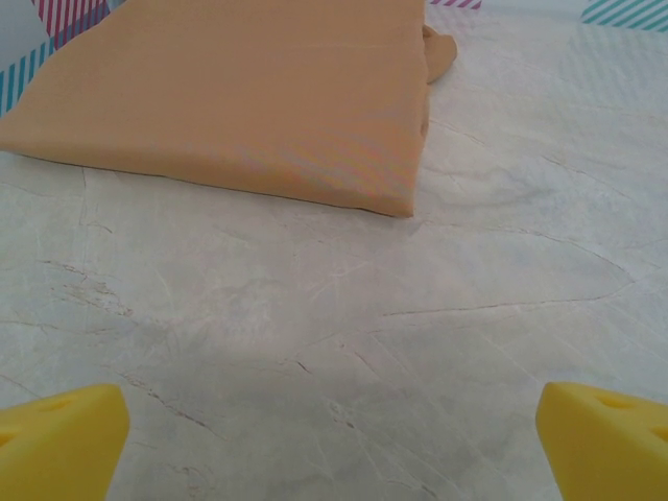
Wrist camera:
Tell me how far into the scene the spot at 626,82 sits, measured from the camera.
[A] 116 millimetres [B] 185 millimetres [C] 73 millimetres [D] 295 millimetres
Answer:
D
I want the one farther from the camera, the spot at 621,379 or the spot at 580,271.
[A] the spot at 621,379 [B] the spot at 580,271
Answer:
B
Checking: how far is the spot at 621,379 from the spot at 283,260?
[A] 145 millimetres [B] 275 millimetres [C] 76 millimetres [D] 522 millimetres
Answer:
A
From this vantage point, how far off is the spot at 397,382?
[A] 83 millimetres [B] 533 millimetres [C] 286 millimetres [D] 154 millimetres
Answer:
D
